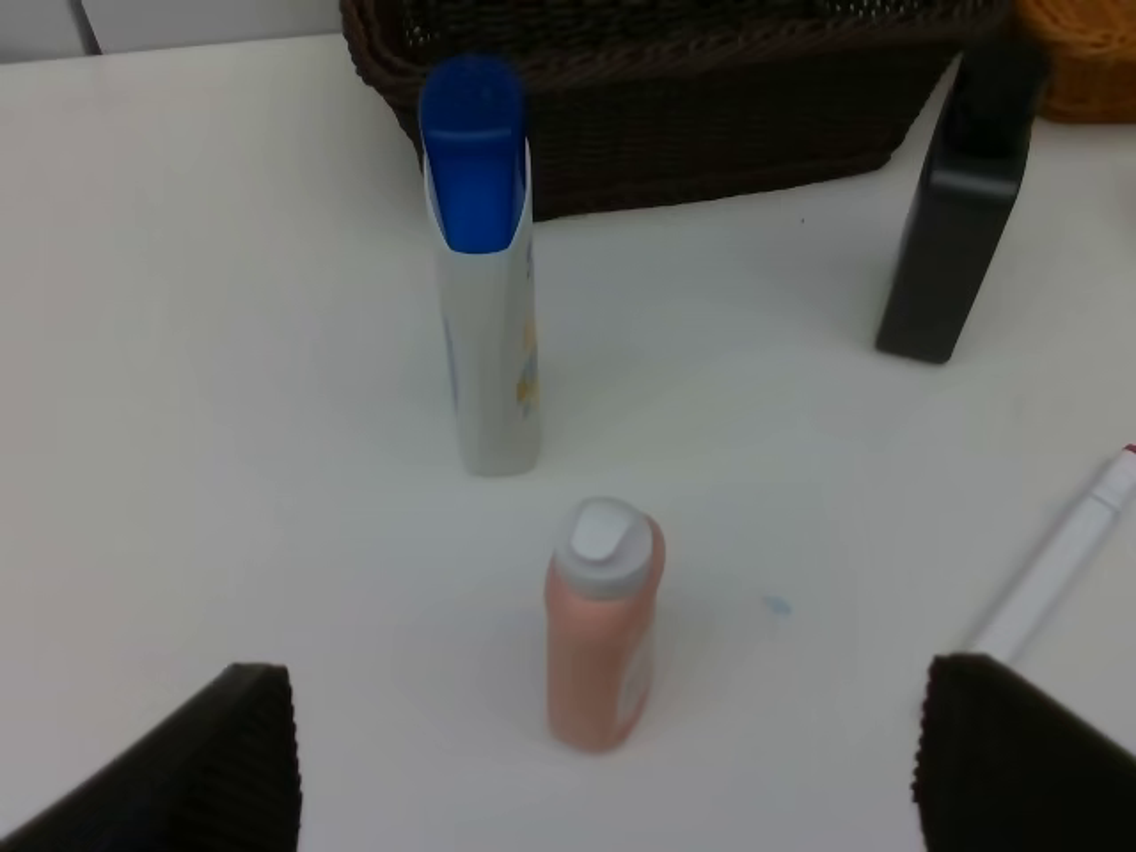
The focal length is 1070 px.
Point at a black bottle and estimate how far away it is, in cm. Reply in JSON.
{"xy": [957, 215], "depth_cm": 41.6}
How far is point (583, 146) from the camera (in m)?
0.49
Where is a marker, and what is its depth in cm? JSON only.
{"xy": [1060, 563], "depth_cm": 42.6}
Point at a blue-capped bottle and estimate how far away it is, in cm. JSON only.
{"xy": [483, 267], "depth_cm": 34.6}
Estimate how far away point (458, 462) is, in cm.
45.2
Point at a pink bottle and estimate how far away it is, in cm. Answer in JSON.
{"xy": [604, 625], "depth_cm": 31.0}
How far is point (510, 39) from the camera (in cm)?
58.0
